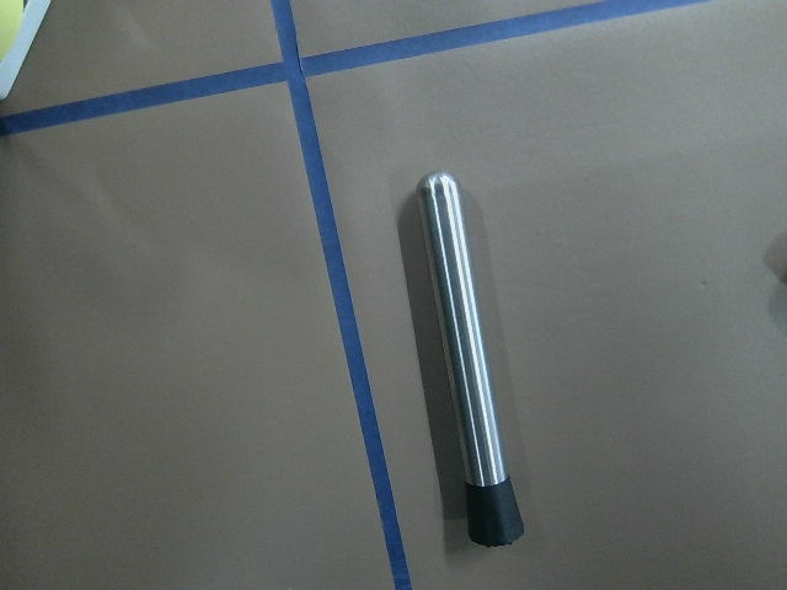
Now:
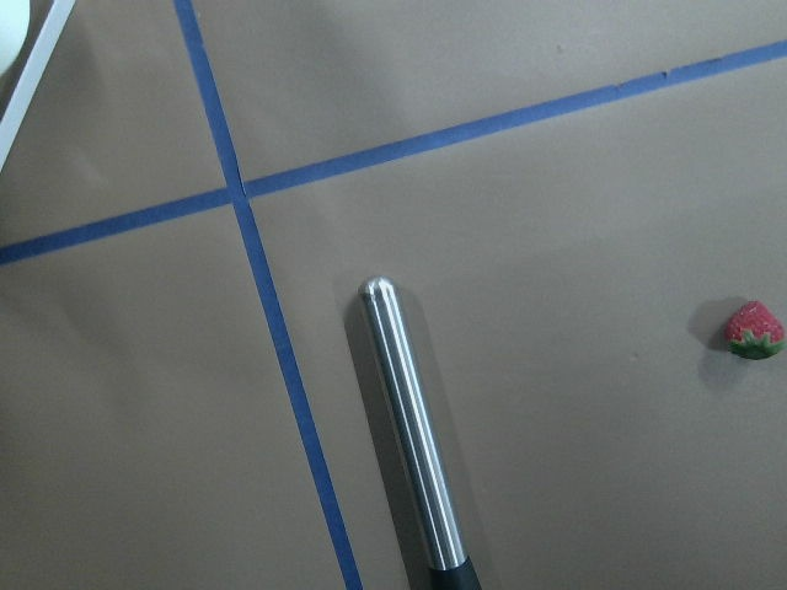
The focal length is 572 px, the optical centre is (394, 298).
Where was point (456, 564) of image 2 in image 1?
[496, 482]
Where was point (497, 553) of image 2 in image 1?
[536, 478]
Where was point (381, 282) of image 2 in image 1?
[444, 177]
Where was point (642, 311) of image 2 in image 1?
[717, 236]
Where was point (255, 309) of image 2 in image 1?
[304, 198]
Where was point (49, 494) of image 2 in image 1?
[77, 377]
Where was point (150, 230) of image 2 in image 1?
[198, 103]
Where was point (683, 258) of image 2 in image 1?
[767, 182]
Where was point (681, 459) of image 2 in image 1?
[739, 397]
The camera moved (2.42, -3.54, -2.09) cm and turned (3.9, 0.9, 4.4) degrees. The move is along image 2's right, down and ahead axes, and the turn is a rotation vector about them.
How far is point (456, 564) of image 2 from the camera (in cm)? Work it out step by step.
Same point in image 1: (496, 482)
Lens distortion: small
With the camera's turn undone = (496, 482) rotated by (-3.9, -0.9, -4.4) degrees = (505, 517)
Shift in x = 505 - 456 = 49 px
Pixels from centre = 505 - 394 = 111 px
Depth = (focal length * move right - pixels from centre * move ahead) / shift = (572 * 2.42 - 111 * (-2.09)) / 49 = (1384.24 - (-231.99)) / 49 = 1616.23 / 49 = 33.0 cm
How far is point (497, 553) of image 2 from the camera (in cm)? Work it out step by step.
Same point in image 1: (536, 478)
Lens distortion: small
With the camera's turn undone = (536, 478) rotated by (-3.9, -0.9, -4.4) degrees = (545, 509)
Shift in x = 545 - 497 = 48 px
Pixels from centre = 545 - 394 = 151 px
Depth = (focal length * move right - pixels from centre * move ahead) / shift = (572 * 2.42 - 151 * (-2.09)) / 48 = (1384.24 - (-315.59)) / 48 = 1699.83 / 48 = 35.4 cm
